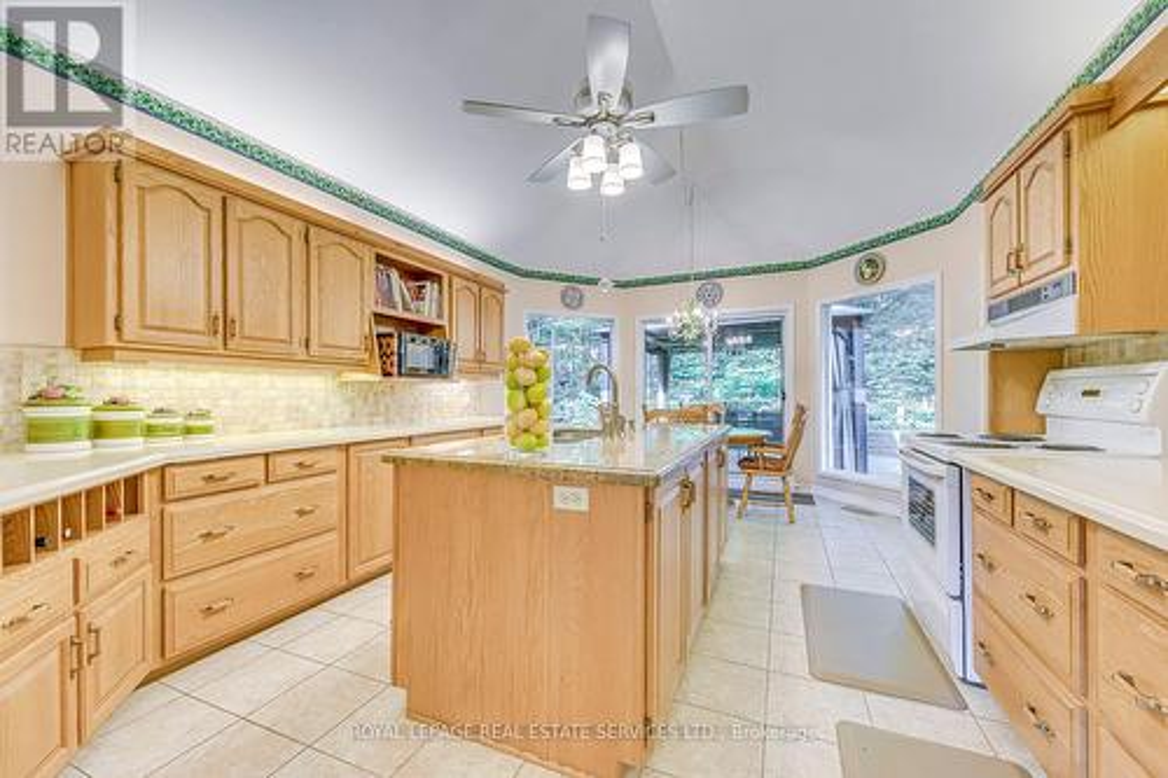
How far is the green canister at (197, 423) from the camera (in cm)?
228.5
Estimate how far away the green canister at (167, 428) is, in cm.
212.7
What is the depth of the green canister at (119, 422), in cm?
196.7
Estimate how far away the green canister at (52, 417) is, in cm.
180.6
